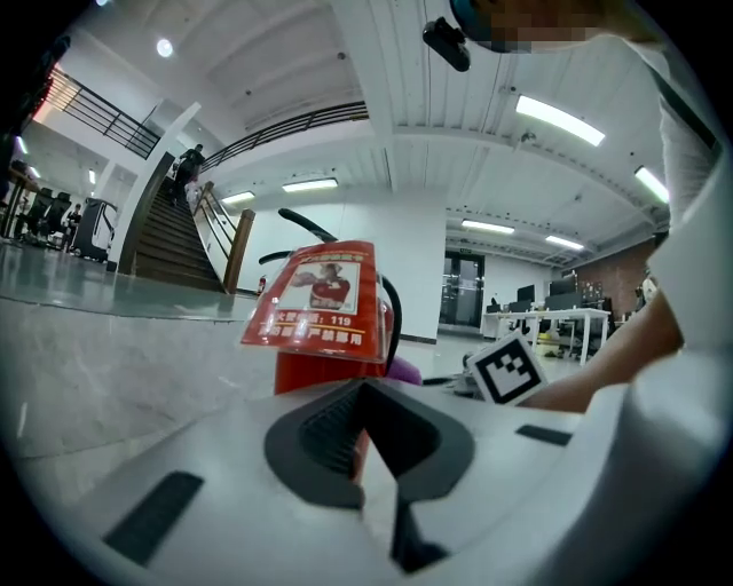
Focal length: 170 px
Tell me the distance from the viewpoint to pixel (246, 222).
It's 2.07 metres away.
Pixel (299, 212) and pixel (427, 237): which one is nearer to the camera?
Pixel (427, 237) is closer to the camera.
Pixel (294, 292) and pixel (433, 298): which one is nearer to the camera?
Pixel (294, 292) is in front.
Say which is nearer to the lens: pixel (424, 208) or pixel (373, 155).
Pixel (373, 155) is closest.
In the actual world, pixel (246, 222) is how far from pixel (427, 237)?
Close to 2.83 metres.
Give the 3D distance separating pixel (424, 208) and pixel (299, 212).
I'd say 2.53 metres.
